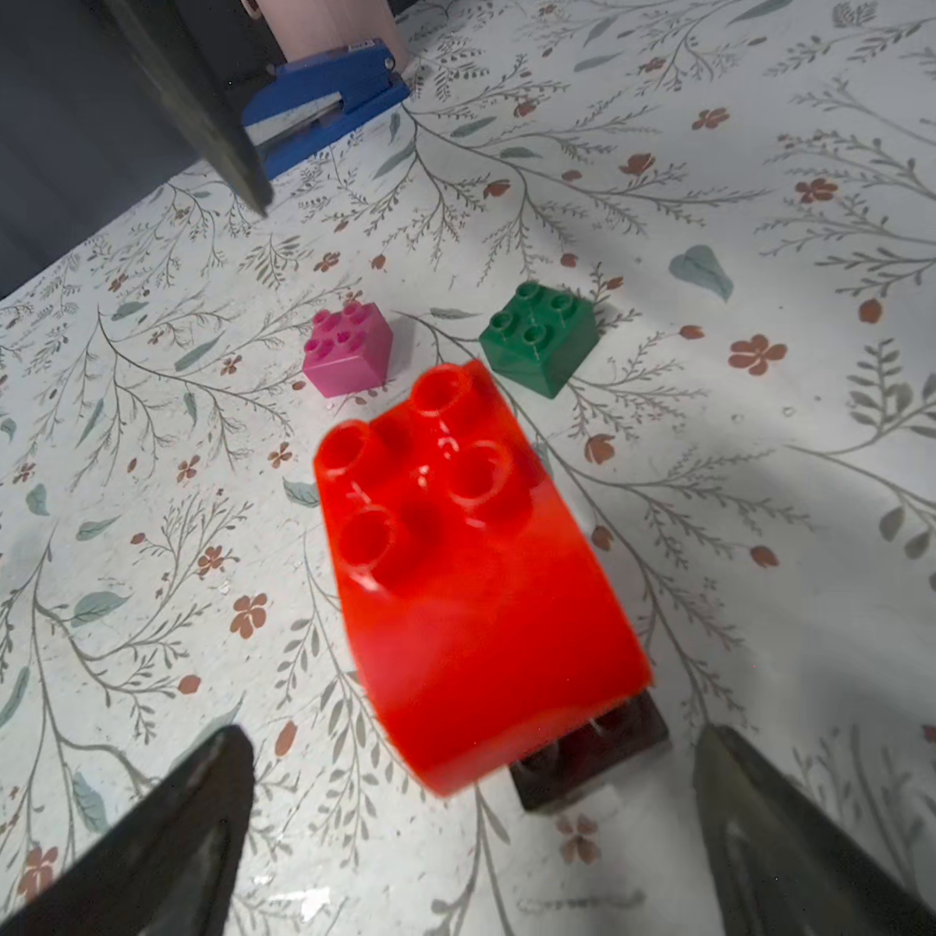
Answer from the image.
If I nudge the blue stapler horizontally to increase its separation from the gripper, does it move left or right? Left.
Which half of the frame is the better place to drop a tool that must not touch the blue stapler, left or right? Right.
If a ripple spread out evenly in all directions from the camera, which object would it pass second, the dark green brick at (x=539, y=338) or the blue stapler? The blue stapler.
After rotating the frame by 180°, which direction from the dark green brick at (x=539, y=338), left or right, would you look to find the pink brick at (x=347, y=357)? Right.
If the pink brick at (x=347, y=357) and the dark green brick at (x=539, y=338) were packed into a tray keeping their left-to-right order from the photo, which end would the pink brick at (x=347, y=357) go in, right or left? Left.
